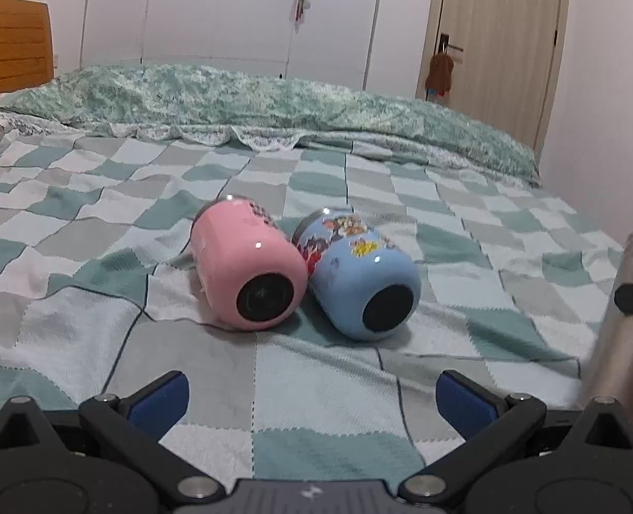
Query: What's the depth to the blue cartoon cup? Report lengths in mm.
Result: Around 289mm.
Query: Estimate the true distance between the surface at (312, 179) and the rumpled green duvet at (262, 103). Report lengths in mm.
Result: I'd say 460mm.
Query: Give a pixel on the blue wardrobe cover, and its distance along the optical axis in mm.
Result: I can't find the blue wardrobe cover in this picture.
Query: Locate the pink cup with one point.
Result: (247, 269)
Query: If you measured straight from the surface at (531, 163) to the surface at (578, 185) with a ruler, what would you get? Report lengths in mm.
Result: Approximately 1122mm.
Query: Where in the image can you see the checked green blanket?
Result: (54, 242)
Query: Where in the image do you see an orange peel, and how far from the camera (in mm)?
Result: I can't find the orange peel in this picture.
